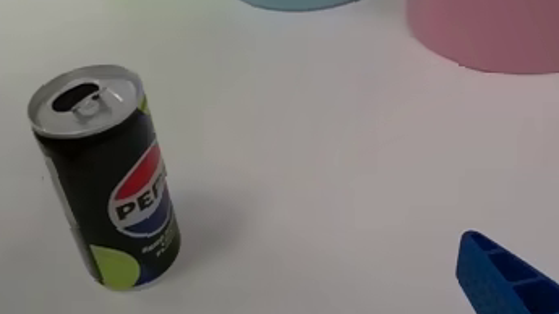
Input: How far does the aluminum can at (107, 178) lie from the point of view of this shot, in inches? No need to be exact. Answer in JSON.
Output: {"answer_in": 11}
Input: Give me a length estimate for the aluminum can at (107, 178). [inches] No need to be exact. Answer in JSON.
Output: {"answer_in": 4}
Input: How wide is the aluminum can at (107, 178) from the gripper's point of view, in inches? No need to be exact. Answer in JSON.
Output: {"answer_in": 2}
